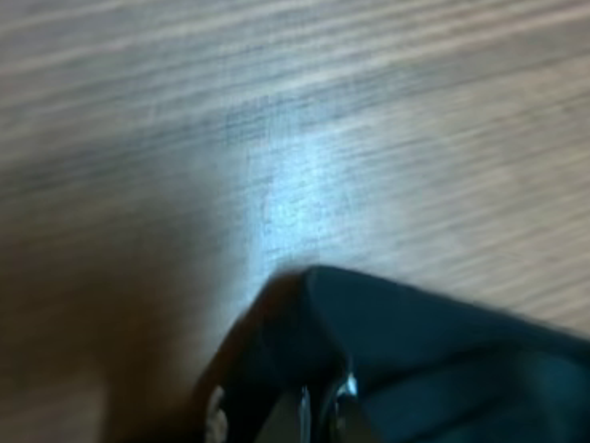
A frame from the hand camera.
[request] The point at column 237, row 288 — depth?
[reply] Approximately 0.127 metres.
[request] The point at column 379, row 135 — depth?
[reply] Approximately 0.136 metres.
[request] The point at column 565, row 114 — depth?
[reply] Approximately 0.146 metres.
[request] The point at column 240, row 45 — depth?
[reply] Approximately 0.130 metres.
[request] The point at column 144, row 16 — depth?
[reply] Approximately 0.126 metres.
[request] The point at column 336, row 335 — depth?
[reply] Approximately 0.127 metres.
